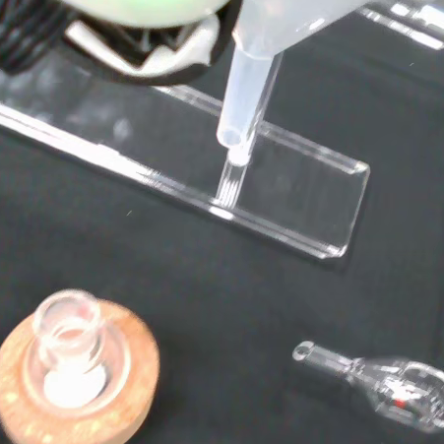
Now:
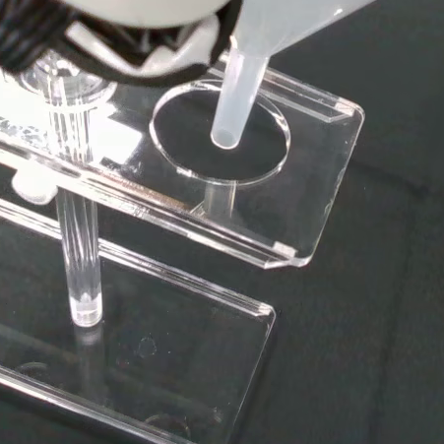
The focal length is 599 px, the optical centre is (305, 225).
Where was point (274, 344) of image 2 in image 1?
[369, 190]
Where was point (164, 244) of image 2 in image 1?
[282, 119]
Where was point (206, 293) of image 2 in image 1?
[315, 155]
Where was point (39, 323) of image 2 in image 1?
[204, 161]
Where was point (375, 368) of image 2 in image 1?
[443, 213]
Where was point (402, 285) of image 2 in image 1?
out of view
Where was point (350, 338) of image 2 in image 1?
[423, 192]
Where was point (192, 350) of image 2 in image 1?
[312, 189]
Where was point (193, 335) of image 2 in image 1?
[311, 179]
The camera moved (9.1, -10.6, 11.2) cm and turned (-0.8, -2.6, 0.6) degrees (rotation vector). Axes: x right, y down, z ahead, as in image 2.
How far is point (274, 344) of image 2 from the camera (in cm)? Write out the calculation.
In image 1: (369, 190)
Lens distortion: small
Corrected for the turn = (369, 190) rotated by (0.8, 2.6, -0.6) degrees = (396, 181)
Disparity in y = 181 − 344 = -163 px
Pixels from centre = 181 − 225 = -44 px
Depth = (focal length × move down − pixels from centre × move ahead) / disparity = (599 × (-10.6) − (-44) × 11.2) / (-163) = (-6349.4 − (-492.8)) / (-163) = -5856.6 / (-163) = 35.9 cm
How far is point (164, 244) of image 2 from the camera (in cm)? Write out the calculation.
In image 1: (282, 119)
Lens distortion: small
Corrected for the turn = (282, 119) rotated by (0.8, 2.6, -0.6) degrees = (308, 111)
Disparity in x = 308 − 164 = 144 px
Pixels from centre = 308 − 305 = 3 px
Depth = (focal length × move right − pixels from centre × move ahead) / disparity = (599 × 9.1 − 3 × 11.2) / 144 = (5450.9 − 33.6) / 144 = 5417.3 / 144 = 37.6 cm
